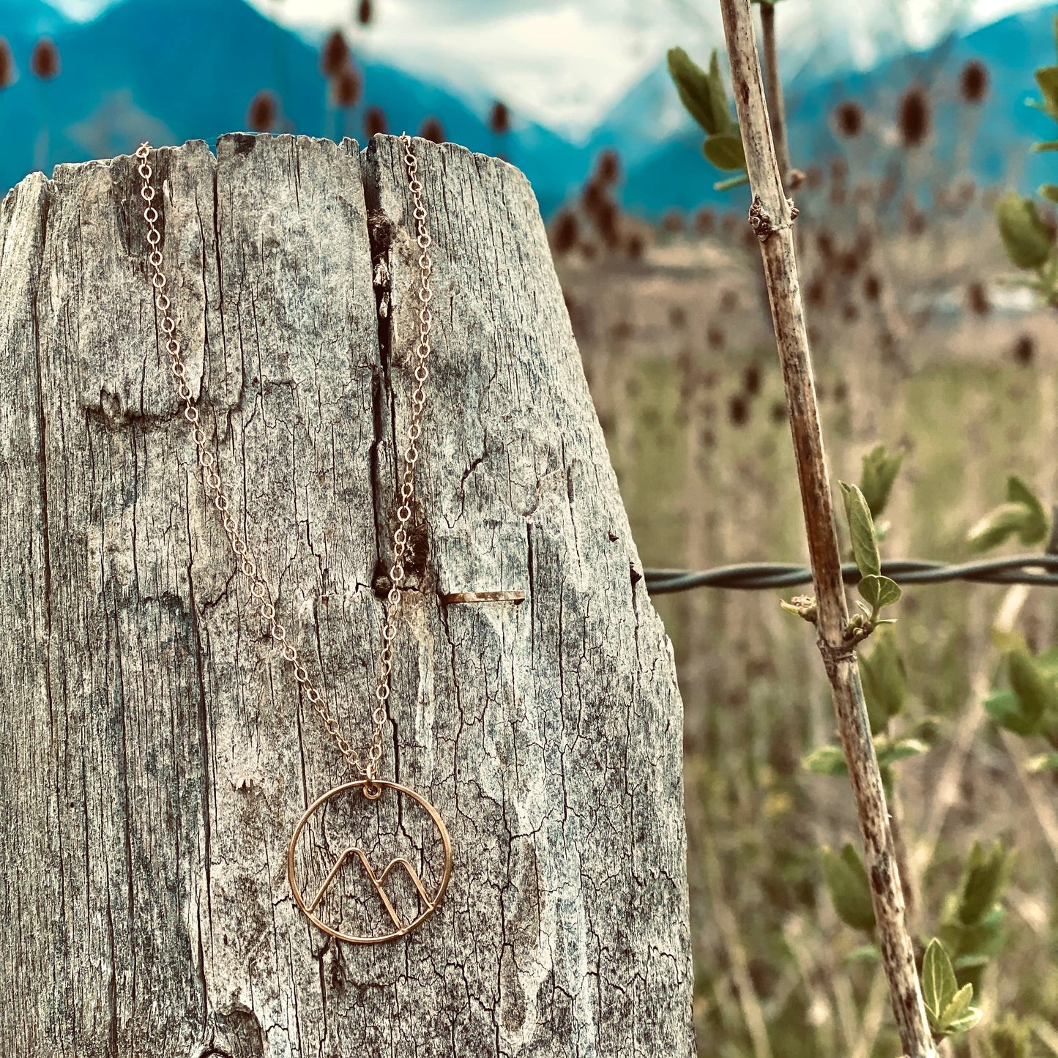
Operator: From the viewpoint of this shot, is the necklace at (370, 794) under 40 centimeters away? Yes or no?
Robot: yes
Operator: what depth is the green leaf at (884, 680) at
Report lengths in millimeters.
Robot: 296 millimeters
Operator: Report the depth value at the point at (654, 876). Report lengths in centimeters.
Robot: 25.7 centimeters
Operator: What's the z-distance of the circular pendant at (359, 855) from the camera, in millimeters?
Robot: 244 millimeters
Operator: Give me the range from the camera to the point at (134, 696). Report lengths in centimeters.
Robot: 24.7 centimeters
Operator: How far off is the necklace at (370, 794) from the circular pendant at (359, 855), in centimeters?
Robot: 1.0 centimeters
